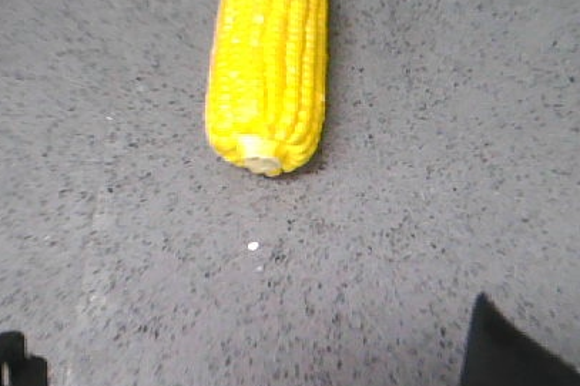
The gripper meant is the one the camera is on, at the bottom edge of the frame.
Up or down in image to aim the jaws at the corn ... Up.
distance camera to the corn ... 11.8 inches.
